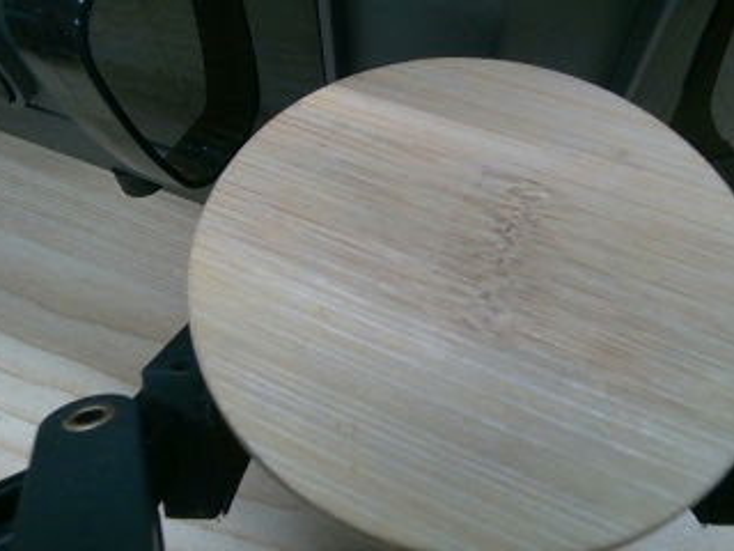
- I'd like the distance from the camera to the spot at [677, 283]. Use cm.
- approx. 6.3 centimeters
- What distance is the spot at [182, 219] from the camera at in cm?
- approx. 18.1 centimeters
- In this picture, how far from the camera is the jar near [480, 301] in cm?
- approx. 6.4 centimeters
